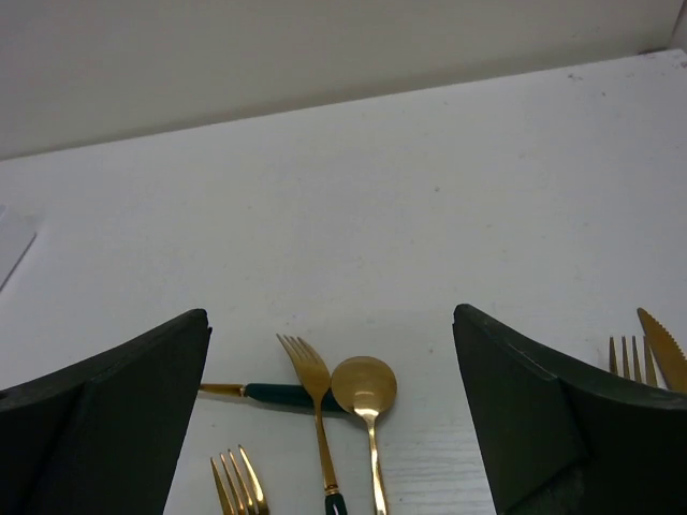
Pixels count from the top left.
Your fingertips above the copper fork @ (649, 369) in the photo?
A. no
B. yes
B. yes
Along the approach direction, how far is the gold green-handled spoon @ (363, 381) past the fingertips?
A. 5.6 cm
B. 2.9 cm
B. 2.9 cm
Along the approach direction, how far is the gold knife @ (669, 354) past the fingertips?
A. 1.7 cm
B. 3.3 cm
B. 3.3 cm
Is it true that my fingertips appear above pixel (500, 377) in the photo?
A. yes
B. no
A. yes
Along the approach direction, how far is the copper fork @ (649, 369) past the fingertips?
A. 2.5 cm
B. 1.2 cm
A. 2.5 cm
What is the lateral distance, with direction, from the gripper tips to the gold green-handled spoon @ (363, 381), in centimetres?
1.6 cm to the right
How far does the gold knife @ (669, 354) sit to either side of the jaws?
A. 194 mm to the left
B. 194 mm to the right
B. 194 mm to the right
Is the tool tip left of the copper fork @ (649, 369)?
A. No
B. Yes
B. Yes
